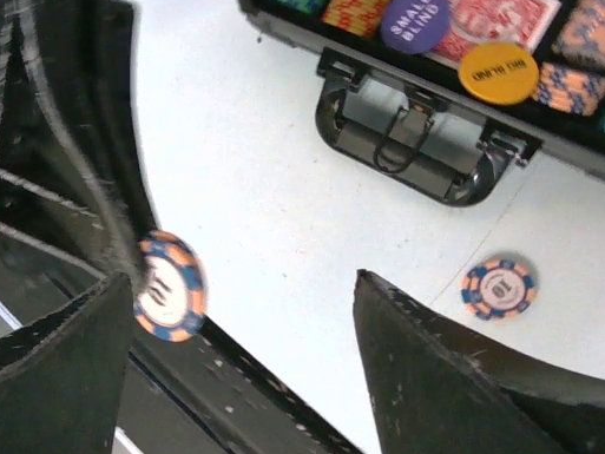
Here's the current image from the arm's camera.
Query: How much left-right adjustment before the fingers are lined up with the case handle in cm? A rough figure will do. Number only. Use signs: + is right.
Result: 10
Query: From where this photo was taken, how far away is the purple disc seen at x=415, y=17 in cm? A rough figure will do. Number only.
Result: 35
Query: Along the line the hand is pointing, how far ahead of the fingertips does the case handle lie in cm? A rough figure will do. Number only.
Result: 19
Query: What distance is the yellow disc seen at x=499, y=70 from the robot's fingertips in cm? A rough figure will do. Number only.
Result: 27
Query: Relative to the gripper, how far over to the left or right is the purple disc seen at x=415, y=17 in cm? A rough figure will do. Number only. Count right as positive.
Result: 12
